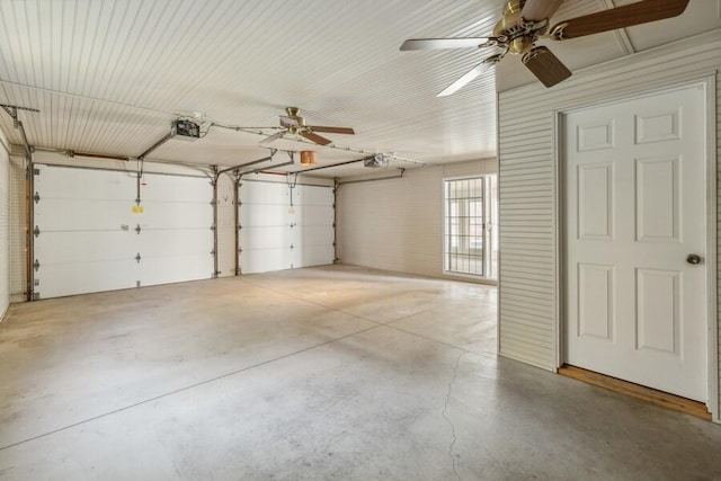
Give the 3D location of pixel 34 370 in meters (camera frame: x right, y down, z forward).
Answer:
(-2.95, 1.17, 3.07)

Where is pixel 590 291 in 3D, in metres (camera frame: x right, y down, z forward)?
(1.95, 0.43, 2.88)

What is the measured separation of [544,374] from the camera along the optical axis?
2.95 meters

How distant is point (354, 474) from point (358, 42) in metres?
2.81

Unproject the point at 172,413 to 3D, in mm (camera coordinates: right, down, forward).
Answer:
(-1310, 1211, 2375)

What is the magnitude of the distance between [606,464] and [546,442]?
0.29 m

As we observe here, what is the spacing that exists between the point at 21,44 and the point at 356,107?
286 centimetres

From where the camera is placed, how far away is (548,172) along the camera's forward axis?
3012 millimetres

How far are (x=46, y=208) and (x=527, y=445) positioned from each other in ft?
25.6

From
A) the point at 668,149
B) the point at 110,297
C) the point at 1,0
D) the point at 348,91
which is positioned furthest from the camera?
the point at 110,297

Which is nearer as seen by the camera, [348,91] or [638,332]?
[638,332]

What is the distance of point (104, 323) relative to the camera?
448cm

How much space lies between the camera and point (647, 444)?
2.02 metres

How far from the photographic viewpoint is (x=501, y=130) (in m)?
3.29

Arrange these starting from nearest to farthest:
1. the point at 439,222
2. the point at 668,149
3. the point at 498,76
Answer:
the point at 668,149, the point at 498,76, the point at 439,222

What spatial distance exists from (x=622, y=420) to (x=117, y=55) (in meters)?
4.56

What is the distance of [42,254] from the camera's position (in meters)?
5.93

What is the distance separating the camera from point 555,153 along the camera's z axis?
2.96 meters

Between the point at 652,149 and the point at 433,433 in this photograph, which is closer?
the point at 433,433

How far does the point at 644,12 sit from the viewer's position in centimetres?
165

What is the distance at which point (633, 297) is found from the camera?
266 centimetres

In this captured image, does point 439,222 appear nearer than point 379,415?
No

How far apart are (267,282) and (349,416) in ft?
18.2
